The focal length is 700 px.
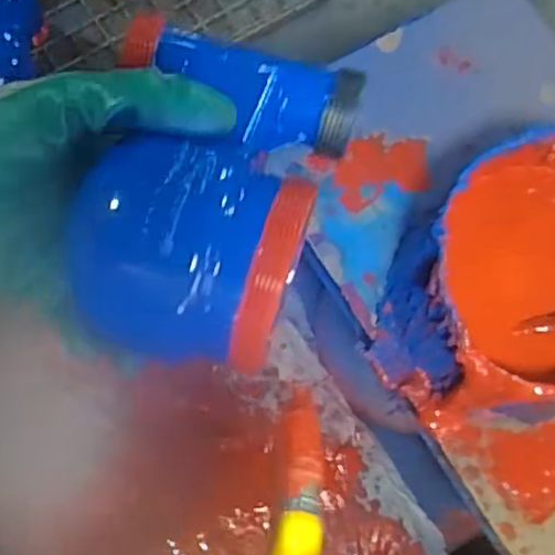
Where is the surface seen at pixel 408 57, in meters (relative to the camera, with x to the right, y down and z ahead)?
(0.096, -0.163, 0.573)

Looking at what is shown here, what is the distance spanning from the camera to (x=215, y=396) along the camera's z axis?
68.9cm

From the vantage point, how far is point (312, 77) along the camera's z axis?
1.069 ft

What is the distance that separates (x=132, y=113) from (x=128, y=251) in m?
0.05

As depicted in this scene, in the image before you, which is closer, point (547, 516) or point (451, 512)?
point (547, 516)

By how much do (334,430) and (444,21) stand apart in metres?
0.37

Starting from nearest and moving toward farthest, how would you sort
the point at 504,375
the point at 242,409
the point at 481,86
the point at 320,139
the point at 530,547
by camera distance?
the point at 320,139 → the point at 504,375 → the point at 530,547 → the point at 481,86 → the point at 242,409

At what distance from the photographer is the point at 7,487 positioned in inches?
23.98

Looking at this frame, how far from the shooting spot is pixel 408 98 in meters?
0.57

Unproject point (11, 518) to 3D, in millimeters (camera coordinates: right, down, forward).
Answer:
(-245, 222, 600)

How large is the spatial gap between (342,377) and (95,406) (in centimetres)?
24.5

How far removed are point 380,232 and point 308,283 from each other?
7.01 inches

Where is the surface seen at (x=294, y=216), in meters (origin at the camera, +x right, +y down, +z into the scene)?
(0.005, -0.022, 0.273)

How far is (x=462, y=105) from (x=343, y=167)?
0.371 feet

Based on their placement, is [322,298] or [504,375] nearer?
[504,375]

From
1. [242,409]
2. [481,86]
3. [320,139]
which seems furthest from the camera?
[242,409]

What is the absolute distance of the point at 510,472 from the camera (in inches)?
18.71

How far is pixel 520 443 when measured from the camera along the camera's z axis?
1.589 ft

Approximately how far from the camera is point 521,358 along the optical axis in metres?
0.46

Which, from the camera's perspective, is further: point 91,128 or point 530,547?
point 530,547

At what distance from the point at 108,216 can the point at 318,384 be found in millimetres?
456

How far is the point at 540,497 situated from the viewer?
1.547ft

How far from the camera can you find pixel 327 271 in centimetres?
51.4
